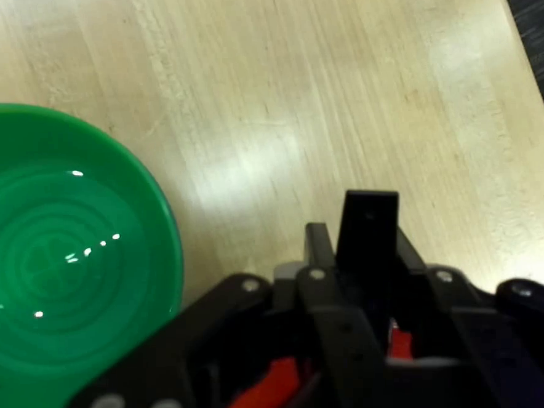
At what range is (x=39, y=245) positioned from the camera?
201 millimetres

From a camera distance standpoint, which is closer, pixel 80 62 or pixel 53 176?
pixel 53 176

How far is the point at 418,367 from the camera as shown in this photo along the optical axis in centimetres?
9.3

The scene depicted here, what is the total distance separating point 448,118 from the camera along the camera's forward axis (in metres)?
0.230

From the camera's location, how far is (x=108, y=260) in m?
0.205

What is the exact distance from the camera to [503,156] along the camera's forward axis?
0.757 ft

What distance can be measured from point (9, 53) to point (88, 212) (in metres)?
0.090

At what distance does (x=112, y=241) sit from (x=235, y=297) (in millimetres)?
112

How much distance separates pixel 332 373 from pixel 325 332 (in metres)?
0.013

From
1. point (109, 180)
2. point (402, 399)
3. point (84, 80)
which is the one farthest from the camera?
point (84, 80)

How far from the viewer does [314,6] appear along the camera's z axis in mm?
229

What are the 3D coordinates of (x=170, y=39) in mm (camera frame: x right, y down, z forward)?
(-50, -81, 224)

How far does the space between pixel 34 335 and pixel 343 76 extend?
189 millimetres

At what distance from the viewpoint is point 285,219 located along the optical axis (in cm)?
22.3

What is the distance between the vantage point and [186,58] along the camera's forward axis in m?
0.224

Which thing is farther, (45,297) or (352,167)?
(352,167)

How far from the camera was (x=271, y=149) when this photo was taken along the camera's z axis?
0.224 meters

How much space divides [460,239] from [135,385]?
188mm

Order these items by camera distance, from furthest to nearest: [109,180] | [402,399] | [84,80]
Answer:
[84,80] → [109,180] → [402,399]

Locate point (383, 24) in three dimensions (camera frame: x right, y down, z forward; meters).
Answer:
(0.057, -0.092, 0.231)

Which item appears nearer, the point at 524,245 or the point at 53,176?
the point at 53,176

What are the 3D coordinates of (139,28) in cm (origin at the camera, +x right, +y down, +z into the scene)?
(-6.5, -8.7, 22.4)

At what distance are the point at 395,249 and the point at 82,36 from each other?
18.1 centimetres
